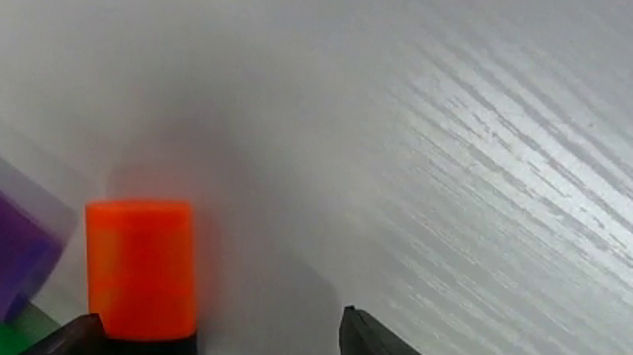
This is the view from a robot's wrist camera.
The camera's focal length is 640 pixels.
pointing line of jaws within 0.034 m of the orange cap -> Yes
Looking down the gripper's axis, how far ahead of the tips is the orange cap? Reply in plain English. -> 0.013 m from the fingertips.
